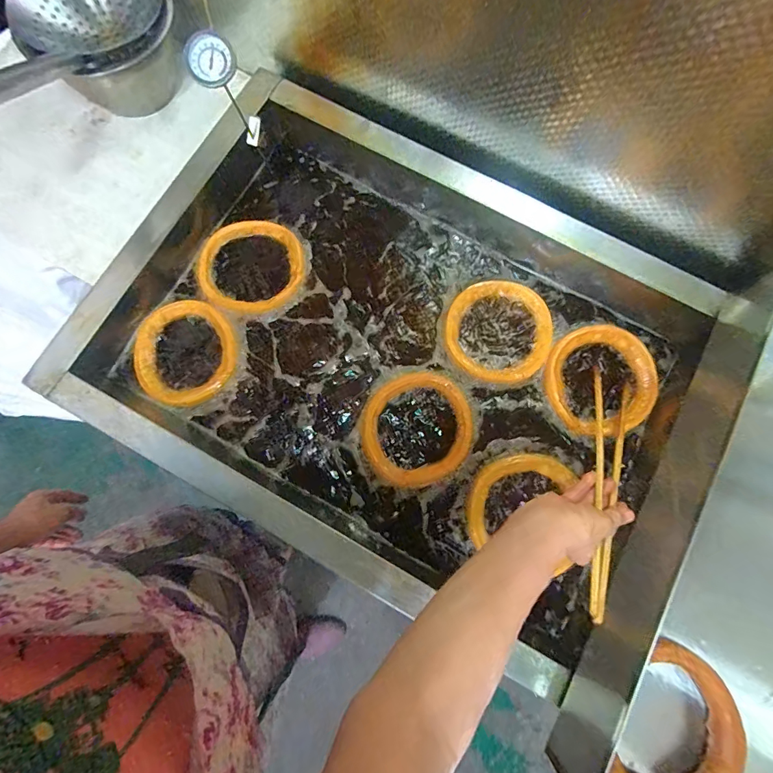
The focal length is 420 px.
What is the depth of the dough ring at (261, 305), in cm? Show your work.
Edge pixels: (194, 269), (307, 269)
Physical span ≈ 17.7 cm
Span in pixels = 307 - 194 = 113 px
Depth = focal length * physical span / span in pixels = 420 * 17.7 / 113 = 65.8 cm
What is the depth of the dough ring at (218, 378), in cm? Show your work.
Edge pixels: (187, 299), (187, 408)
Physical span ≈ 16.2 cm
Span in pixels = 408 - 299 = 109 px
Depth = focal length * physical span / span in pixels = 420 * 16.2 / 109 = 62.4 cm
